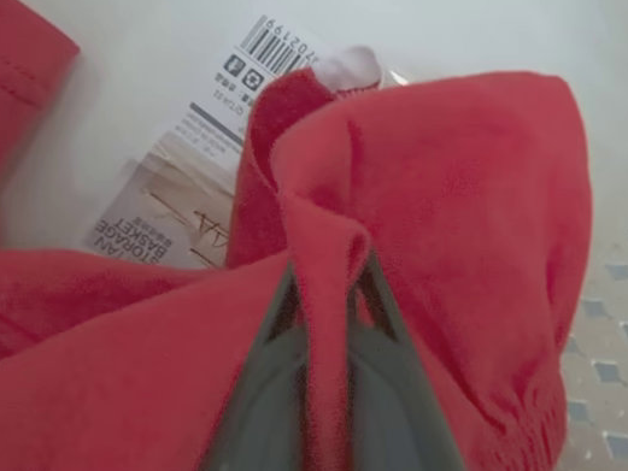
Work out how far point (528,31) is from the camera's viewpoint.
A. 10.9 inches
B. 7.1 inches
B
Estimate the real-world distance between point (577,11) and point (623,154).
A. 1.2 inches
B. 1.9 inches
B
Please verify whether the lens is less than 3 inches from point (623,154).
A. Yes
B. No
B
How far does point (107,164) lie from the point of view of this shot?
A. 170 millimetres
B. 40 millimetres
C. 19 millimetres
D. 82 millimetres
A
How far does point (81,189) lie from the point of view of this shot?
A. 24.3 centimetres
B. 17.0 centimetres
B
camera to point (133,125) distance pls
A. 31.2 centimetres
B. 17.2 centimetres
B
